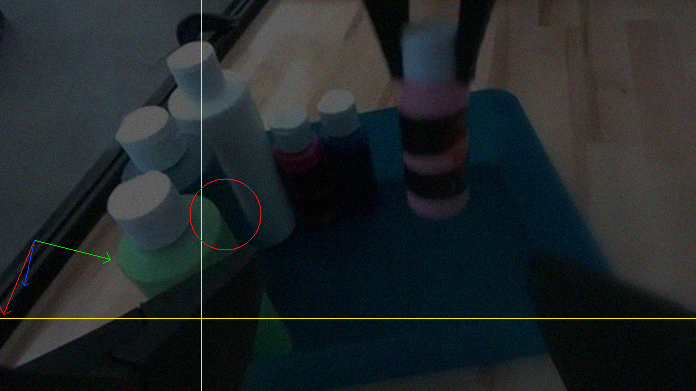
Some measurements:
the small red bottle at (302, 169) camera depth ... 13.2 inches
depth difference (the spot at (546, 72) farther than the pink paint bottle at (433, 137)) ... 9.5 inches
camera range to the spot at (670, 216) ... 13.2 inches
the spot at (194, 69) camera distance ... 10.4 inches
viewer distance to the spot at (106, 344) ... 2.5 inches
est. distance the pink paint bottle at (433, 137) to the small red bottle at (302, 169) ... 5.3 inches
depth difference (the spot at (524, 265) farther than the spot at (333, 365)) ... 2.8 inches
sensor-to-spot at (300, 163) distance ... 13.0 inches
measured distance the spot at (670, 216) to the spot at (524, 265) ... 4.5 inches
